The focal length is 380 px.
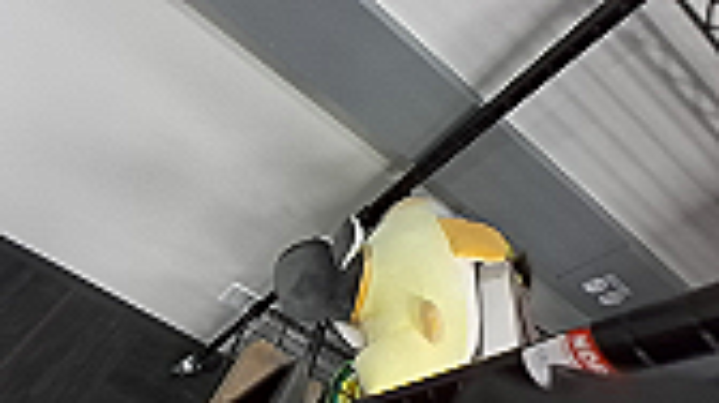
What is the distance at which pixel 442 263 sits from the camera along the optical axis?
416 millimetres

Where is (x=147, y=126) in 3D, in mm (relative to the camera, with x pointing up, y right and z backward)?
(152, -367, -679)

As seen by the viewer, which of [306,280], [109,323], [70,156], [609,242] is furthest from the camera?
[109,323]

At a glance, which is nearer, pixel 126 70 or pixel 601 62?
pixel 601 62

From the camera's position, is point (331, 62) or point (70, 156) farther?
point (70, 156)

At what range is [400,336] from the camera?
1.219ft

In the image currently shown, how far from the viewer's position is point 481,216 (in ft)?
1.95

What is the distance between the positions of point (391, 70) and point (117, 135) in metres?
0.54

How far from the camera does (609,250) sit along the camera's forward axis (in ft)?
1.94

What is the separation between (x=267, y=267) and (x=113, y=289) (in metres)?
0.58

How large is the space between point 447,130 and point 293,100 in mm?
234

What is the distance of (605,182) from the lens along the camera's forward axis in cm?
53.9

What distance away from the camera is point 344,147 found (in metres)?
0.61

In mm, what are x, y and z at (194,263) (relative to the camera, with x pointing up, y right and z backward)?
(-126, -392, -941)

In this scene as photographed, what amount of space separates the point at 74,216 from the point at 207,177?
44.3 cm

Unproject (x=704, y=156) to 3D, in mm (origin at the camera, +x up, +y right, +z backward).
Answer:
(72, 450, -490)

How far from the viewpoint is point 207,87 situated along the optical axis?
0.60m

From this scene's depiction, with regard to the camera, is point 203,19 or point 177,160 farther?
point 177,160

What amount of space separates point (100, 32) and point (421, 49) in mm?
481

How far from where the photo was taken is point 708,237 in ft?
1.87

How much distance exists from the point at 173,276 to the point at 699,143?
108.2 cm

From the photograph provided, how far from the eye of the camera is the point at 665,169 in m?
0.51

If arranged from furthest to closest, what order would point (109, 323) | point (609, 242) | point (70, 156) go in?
point (109, 323), point (70, 156), point (609, 242)
